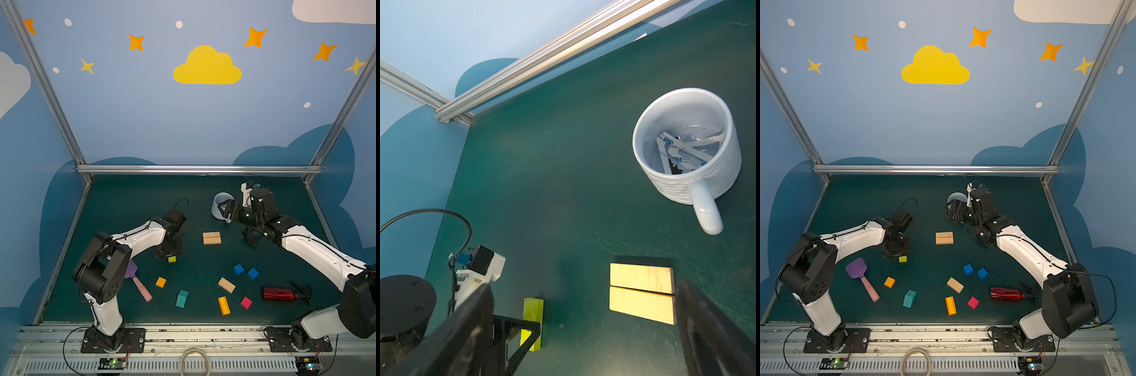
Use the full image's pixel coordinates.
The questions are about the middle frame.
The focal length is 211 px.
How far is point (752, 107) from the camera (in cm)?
25.1
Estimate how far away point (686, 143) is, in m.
0.268
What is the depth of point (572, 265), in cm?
32.7
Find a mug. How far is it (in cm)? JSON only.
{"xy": [699, 182], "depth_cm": 19.1}
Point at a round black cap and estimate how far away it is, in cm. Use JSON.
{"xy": [383, 302], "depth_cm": 16.9}
